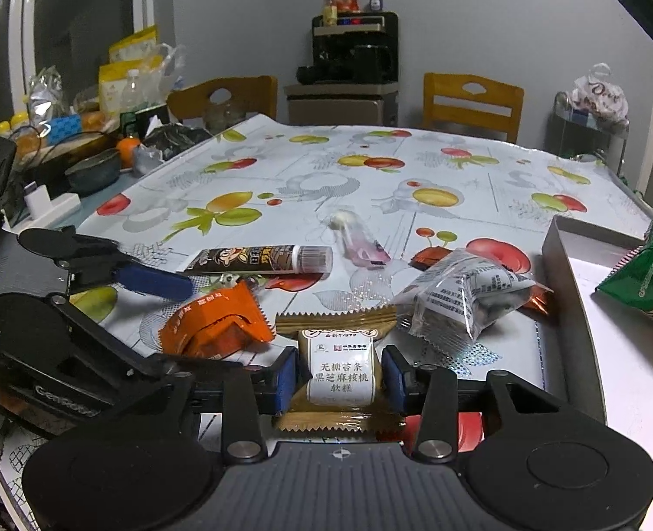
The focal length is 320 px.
The spot at <313, 99> lies at roughly 1165 millimeters from the camera.
The distance from the camera to the spot at <74, 168> is 483 millimeters.
Seen from the camera, the spot at <559, 288> lies at a depth of 181 millimeters.
The depth of the spot at <263, 376> is 95 millimeters.
